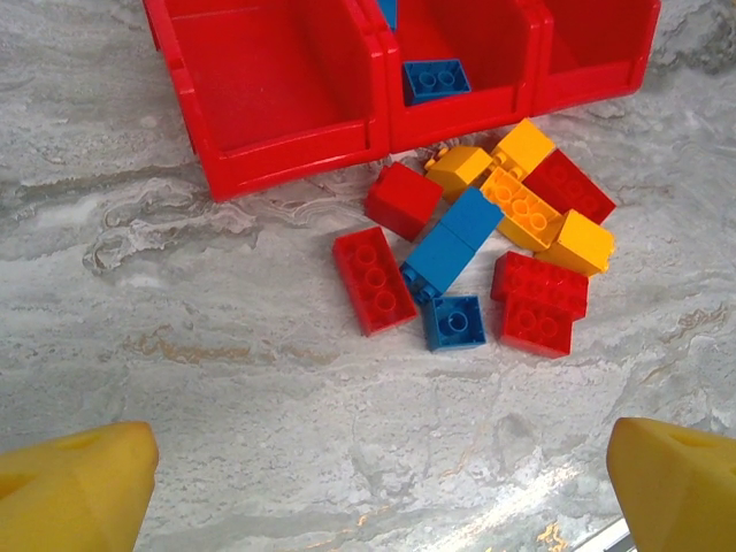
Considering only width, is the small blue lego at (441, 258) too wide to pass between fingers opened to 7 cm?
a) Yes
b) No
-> b
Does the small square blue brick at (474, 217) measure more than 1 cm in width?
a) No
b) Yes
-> b
